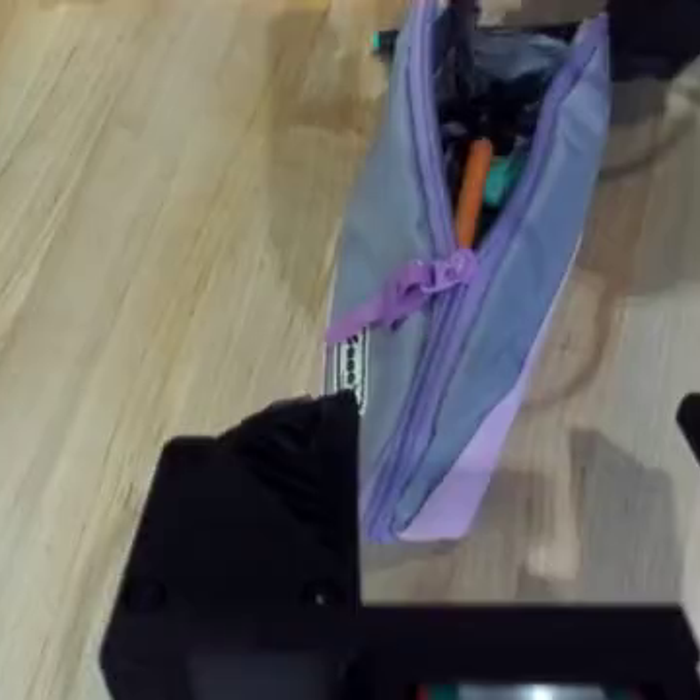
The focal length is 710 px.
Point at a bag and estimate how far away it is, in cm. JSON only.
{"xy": [440, 308], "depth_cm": 23.6}
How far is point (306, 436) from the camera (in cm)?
14.1
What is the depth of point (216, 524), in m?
0.115
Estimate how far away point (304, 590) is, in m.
0.103
